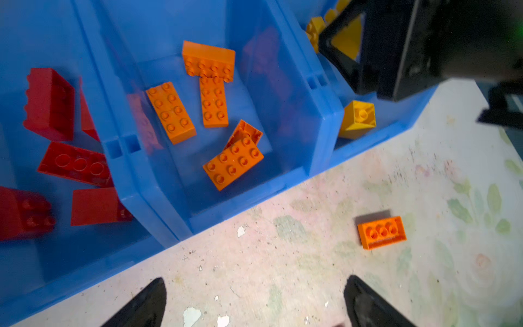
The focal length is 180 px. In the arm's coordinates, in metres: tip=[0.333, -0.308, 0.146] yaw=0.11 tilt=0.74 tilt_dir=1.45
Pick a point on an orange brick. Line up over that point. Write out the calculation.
Orange brick: at (164, 98)
Spot straight below the gripper: (233, 247)
Offset right in the picture ≈ -0.090 m
Offset up in the picture ≈ 0.163 m
Picture right, in the arm's axes = (cos(yaw), sin(yaw)) = (cos(0.11), sin(0.11)) = (0.994, 0.110)
Picture up, in the arm's axes = (-sin(yaw), cos(yaw)) = (-0.110, 0.994)
Move = offset right × picture right + offset up × picture up = -0.090 × (0.994, 0.110) + 0.163 × (-0.110, 0.994) = (-0.107, 0.152) m
Target = tip + move = (0.333, -0.308) + (-0.107, 0.152) = (0.226, -0.156) m
Distance to move = √((-0.107)² + 0.152²) = 0.186 m
Already lined up (within 0.02 m)? 0.186 ≥ 0.02, so no
